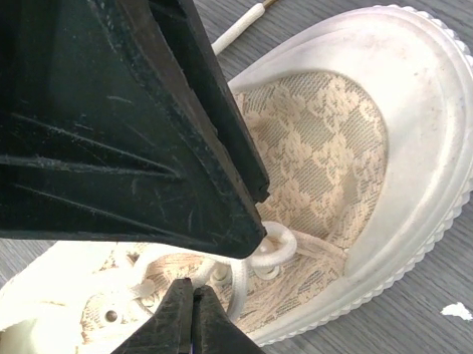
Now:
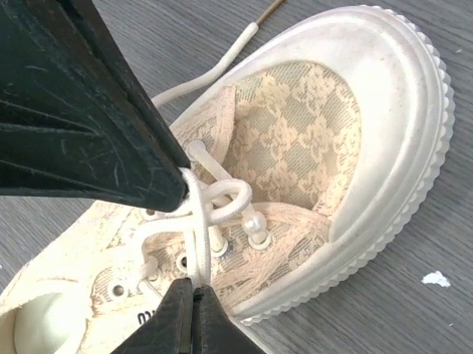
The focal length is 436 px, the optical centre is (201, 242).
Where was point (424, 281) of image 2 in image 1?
[444, 312]
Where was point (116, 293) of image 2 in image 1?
[109, 319]
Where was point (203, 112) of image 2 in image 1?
hidden
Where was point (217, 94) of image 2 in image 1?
hidden
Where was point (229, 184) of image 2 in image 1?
hidden
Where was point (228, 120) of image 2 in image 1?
hidden
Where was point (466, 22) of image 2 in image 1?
out of view
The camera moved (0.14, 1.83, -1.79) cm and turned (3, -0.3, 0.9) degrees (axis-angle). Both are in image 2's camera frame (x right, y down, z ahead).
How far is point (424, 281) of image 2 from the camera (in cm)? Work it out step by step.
Same point in image 1: (444, 312)
Lens distortion: small
Without the rotation = (444, 312) rotated by (-3, 0.3, -0.9) degrees = (451, 332)
Parallax in y = 332 - 281 = 51 px
Pixels from centre = 332 - 242 = 90 px
Depth = (focal length · move down - pixels from centre · move ahead) / parallax = (436 · 1.83 - 90 · (-1.79)) / 51 = (797.88 - (-161.1)) / 51 = 958.98 / 51 = 18.8 cm
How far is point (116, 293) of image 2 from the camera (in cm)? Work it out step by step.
Same point in image 1: (109, 319)
Lens distortion: small
Without the rotation = (109, 319) rotated by (-3, 0.3, -0.9) degrees = (112, 344)
Parallax in y = 344 - 293 = 51 px
Pixels from centre = 344 - 242 = 102 px
Depth = (focal length · move down - pixels from centre · move ahead) / parallax = (436 · 1.83 - 102 · (-1.79)) / 51 = (797.88 - (-182.58)) / 51 = 980.46 / 51 = 19.2 cm
